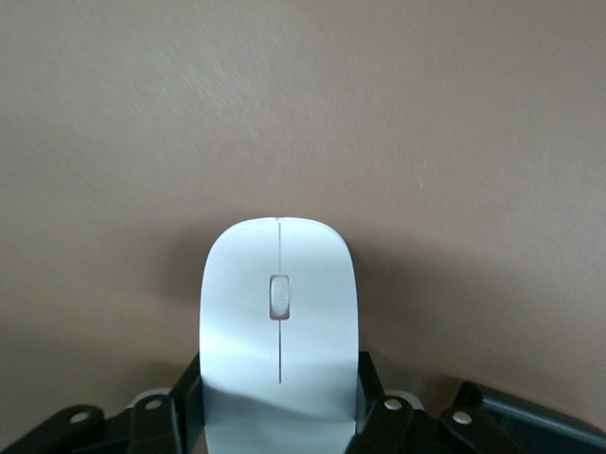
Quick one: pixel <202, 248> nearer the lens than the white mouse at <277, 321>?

No.

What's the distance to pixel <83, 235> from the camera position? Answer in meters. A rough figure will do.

0.15 meters.

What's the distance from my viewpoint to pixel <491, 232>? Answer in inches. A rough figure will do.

6 inches.

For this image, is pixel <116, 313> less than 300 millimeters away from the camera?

Yes.

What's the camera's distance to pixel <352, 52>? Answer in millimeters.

150 millimeters.

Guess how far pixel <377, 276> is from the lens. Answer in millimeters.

164 millimeters.

